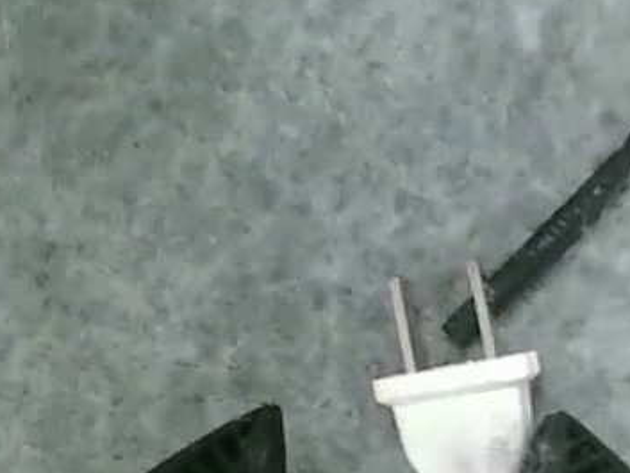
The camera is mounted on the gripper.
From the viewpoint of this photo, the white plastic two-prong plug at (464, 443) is 12 centimetres away.
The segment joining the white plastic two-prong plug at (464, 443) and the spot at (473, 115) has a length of 5 centimetres.
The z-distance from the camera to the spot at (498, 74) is 13 centimetres.
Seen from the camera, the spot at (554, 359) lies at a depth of 13 centimetres.
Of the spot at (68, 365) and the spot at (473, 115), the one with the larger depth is the spot at (68, 365).
